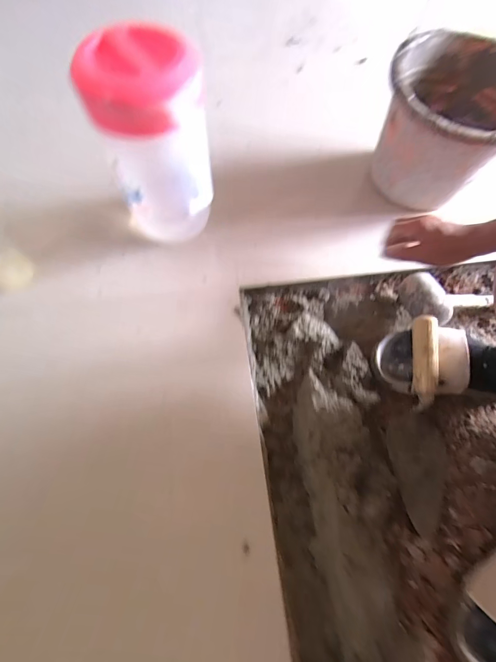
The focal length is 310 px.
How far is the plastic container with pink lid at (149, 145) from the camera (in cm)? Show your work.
Opposite edges: (112, 24), (199, 234)
Physical span ≈ 35.0 cm
Span in pixels = √((199 − 112)² + (234 − 24)²) = 227 px
Depth = focal length × physical span ÷ span in pixels = 310 × 35.0 ÷ 227 = 47.8 cm
